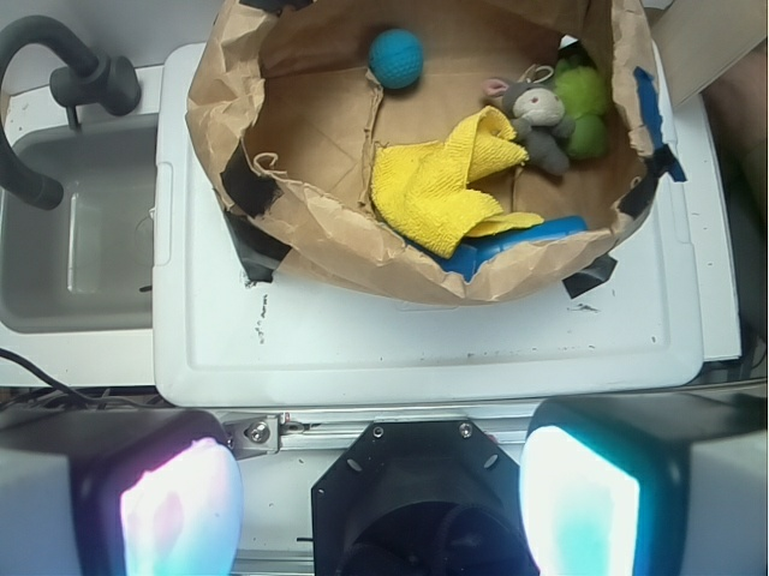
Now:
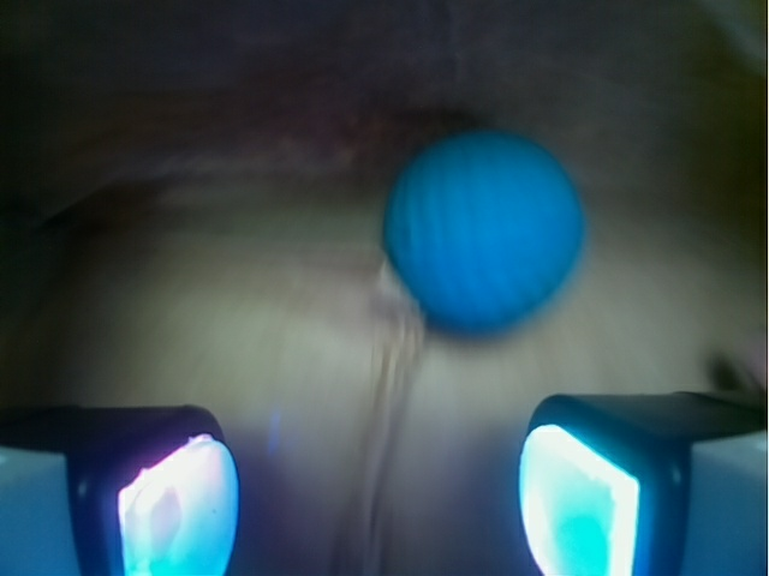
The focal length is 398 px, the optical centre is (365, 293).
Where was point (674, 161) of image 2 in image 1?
[464, 32]
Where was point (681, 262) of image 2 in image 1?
[474, 68]
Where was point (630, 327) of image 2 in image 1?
[453, 89]
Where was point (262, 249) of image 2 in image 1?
[331, 76]
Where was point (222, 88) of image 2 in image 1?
[320, 25]
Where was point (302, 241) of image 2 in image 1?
[344, 73]
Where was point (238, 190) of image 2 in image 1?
[322, 58]
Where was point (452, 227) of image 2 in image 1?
[383, 54]
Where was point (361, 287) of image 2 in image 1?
[363, 84]
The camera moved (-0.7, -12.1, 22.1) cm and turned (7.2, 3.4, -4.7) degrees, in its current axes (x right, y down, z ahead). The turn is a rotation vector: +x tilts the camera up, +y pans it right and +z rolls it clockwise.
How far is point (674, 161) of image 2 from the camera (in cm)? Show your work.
In image 1: (464, 32)
Lens distortion: too large to triangulate
Depth by eye ≈ 9.3 cm
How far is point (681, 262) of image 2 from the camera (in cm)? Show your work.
In image 1: (474, 68)
Lens distortion: too large to triangulate
Depth by eye ≈ 10.1 cm
